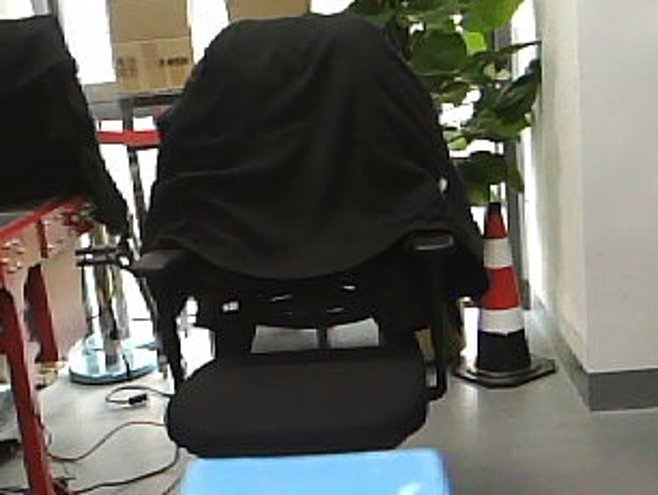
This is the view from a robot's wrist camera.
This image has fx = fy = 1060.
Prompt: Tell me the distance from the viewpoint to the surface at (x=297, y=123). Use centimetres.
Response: Roughly 217.2 cm.

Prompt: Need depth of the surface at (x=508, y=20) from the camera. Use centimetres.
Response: Maybe 325.9 cm.

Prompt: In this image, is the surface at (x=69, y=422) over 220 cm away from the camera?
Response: yep

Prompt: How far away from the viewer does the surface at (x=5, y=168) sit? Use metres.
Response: 2.438 m.

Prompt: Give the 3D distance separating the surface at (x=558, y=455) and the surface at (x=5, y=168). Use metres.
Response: My estimate is 1.454 m.

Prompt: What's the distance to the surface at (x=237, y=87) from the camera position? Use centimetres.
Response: That's 218.9 cm.

